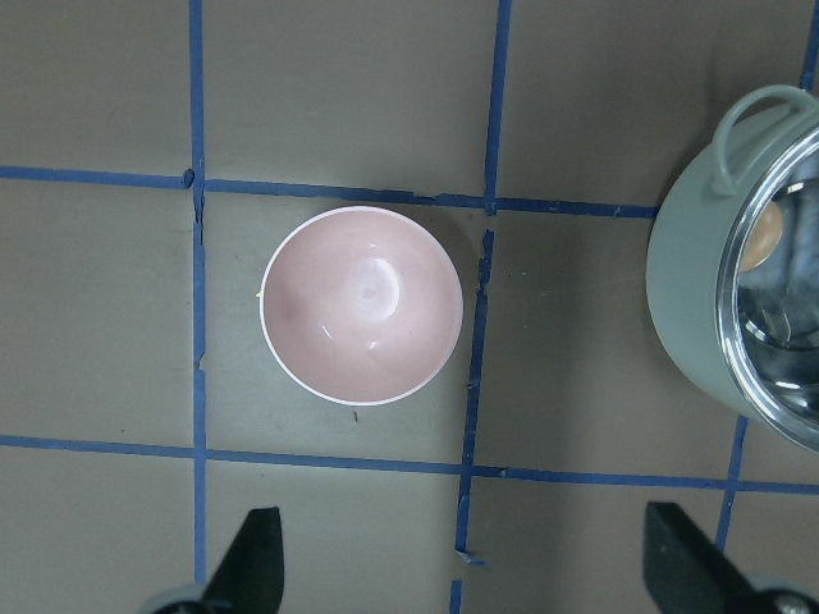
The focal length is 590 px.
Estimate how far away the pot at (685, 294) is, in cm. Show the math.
Real span ≈ 20.2 cm
Edge pixels: (731, 106), (731, 408)
Span in pixels = 408 - 106 = 302 px
Depth = focal length × real span / span in pixels = 590 × 20.2 / 302 = 39.5 cm
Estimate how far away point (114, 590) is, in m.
0.558
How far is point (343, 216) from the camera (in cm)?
43.0
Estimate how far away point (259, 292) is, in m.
0.501
